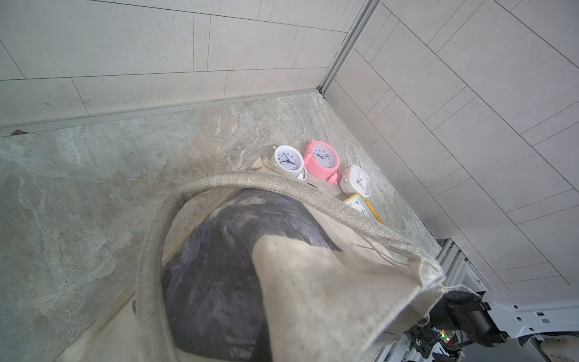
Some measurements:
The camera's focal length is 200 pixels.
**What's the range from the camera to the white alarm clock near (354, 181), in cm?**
It's 59.6 centimetres away.

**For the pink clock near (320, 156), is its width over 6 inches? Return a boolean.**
false

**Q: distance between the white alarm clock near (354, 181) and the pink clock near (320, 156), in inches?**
Looks like 4.8 inches.

